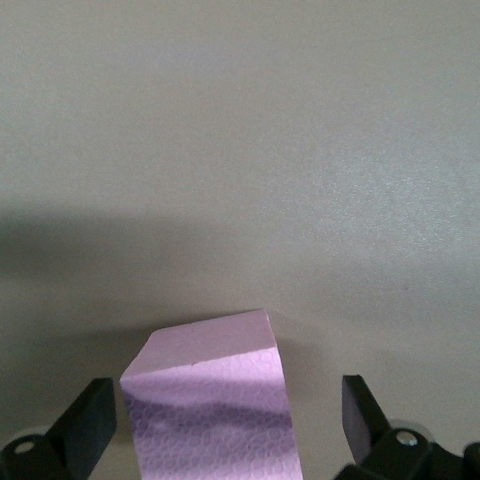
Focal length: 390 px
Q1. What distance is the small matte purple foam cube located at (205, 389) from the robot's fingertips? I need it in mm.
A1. 21

